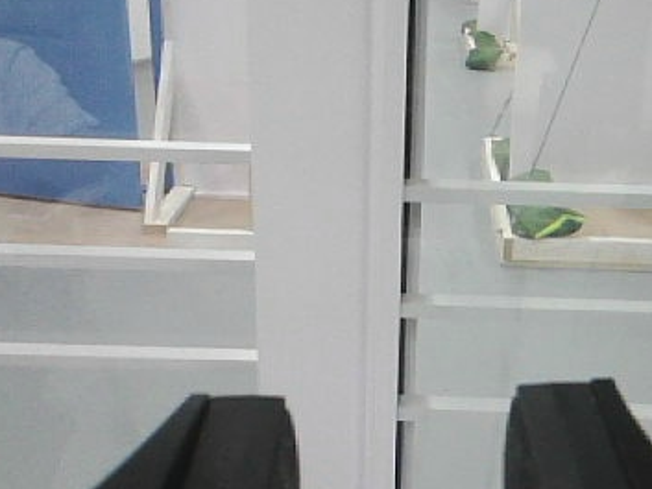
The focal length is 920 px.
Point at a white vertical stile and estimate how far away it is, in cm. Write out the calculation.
Position in the image: (320, 179)
Edges: (255, 252), (399, 252)
Size in the image = 399 - 255 = 144 px
Physical size ≈ 7.5 cm
Depth = focal length * physical size / size in the image = 920 * 7.5 / 144 = 47.9 cm
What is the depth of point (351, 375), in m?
0.508
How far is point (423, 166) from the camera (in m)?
0.490
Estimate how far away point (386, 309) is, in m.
0.498
